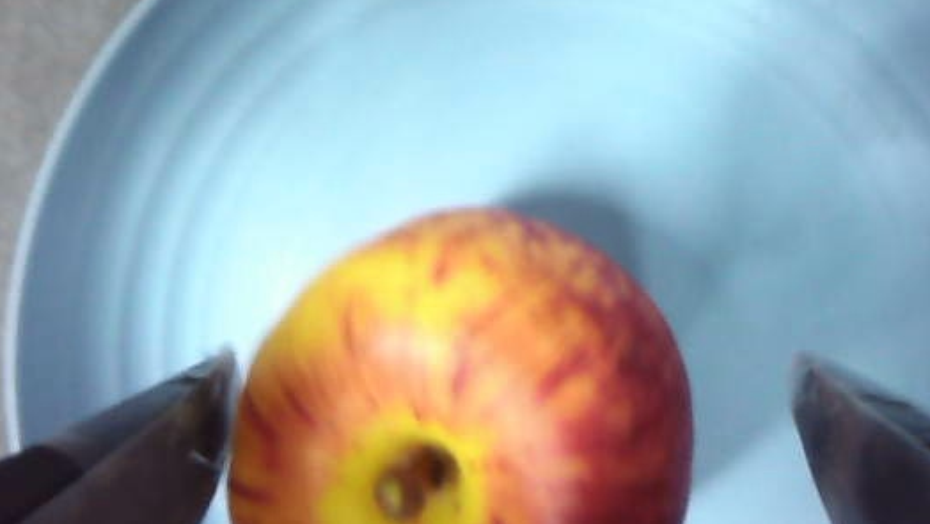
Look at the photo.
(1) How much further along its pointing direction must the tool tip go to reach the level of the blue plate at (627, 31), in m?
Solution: Approx. 0.045 m
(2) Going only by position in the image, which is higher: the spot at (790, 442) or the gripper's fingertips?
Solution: The gripper's fingertips
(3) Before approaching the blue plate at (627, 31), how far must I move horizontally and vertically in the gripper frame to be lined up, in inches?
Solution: Right: 0.8 in and up: 2.0 in
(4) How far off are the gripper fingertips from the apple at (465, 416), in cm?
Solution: Approx. 3.6 cm
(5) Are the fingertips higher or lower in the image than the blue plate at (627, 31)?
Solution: Lower
